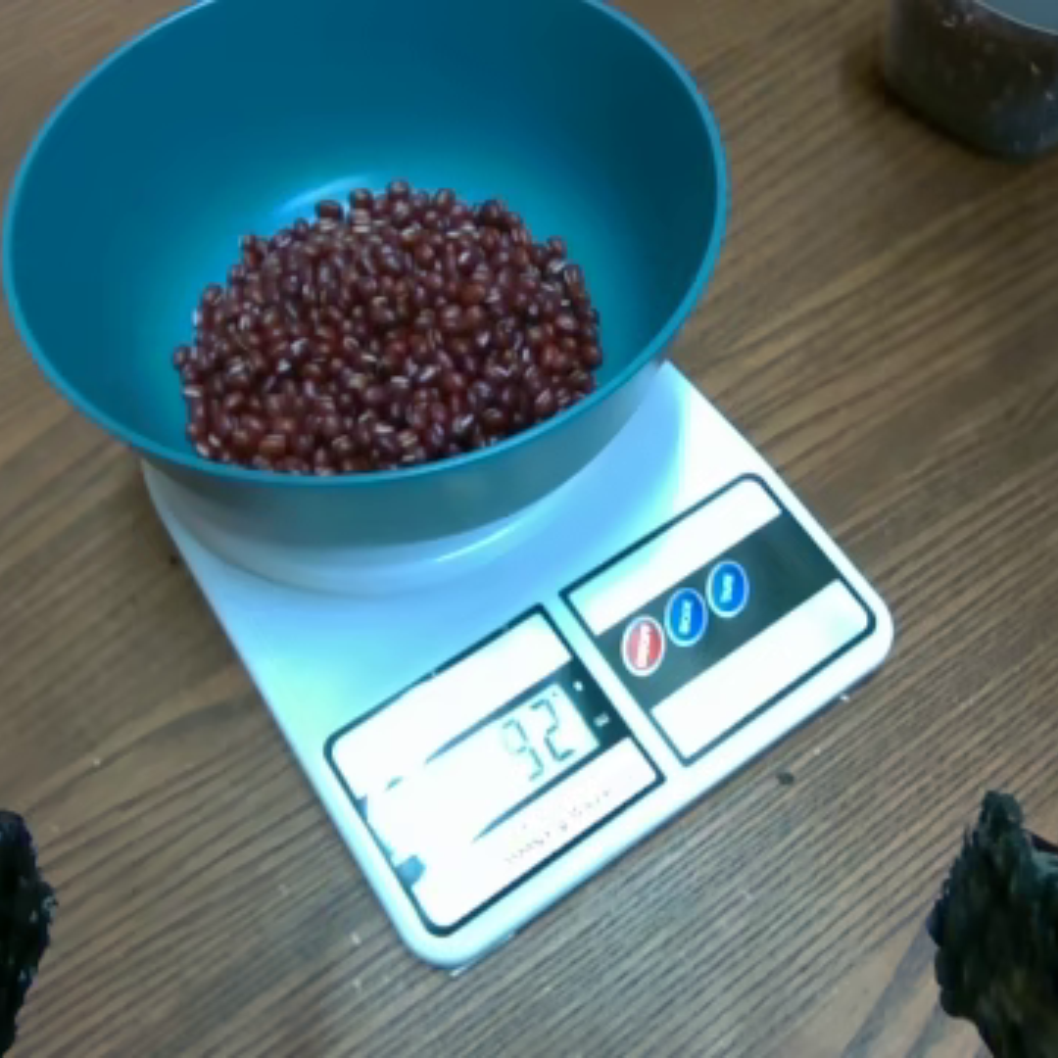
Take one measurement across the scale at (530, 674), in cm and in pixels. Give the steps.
Actual size ≈ 15.0 cm
Edges: (284, 727), (753, 452)
Size in pixels = sqrt((753 - 284)^2 + (727 - 452)^2) = 544 px
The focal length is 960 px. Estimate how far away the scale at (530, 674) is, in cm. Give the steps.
Distance = focal length * actual size / size in pixels = 960 * 15.0 / 544 = 26.5 cm
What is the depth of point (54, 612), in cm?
28.4
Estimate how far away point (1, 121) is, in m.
0.395
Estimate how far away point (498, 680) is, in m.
0.248
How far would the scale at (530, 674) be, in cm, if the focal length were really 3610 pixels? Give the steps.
Distance = focal length * actual size / size in pixels = 3610 * 15.0 / 544 = 99.5 cm
